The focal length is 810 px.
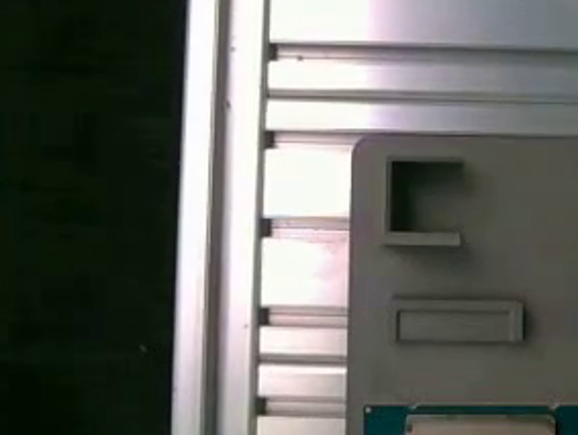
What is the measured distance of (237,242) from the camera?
1.231 feet

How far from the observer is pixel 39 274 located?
1.266m

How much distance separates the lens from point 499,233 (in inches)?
13.71

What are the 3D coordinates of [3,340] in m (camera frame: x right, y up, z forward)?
(-0.409, -0.177, 1.273)

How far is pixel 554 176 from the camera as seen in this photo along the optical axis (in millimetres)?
345

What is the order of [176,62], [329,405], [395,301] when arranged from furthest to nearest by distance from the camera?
1. [176,62]
2. [329,405]
3. [395,301]

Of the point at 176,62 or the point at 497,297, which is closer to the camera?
the point at 497,297

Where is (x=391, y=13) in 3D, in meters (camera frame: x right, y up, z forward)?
(0.047, 0.093, 0.364)

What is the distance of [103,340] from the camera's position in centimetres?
125.0

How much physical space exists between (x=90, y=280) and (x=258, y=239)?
0.924 meters

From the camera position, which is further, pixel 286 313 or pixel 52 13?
pixel 52 13

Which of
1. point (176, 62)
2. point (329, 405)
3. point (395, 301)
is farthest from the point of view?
point (176, 62)

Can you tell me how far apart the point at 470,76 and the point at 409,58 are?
2.9 centimetres

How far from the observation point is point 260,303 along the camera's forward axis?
374 millimetres

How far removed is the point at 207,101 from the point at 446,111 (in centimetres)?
10.8

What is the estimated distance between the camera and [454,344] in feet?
1.146

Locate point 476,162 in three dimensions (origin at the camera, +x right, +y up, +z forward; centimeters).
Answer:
(8.3, 2.4, 35.2)

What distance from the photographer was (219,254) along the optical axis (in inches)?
14.86

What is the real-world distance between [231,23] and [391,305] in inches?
5.81

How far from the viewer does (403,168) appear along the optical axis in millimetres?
342

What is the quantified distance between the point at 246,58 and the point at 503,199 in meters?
0.132

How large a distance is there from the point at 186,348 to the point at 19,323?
3.151 ft

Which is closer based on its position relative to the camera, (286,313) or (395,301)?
(395,301)
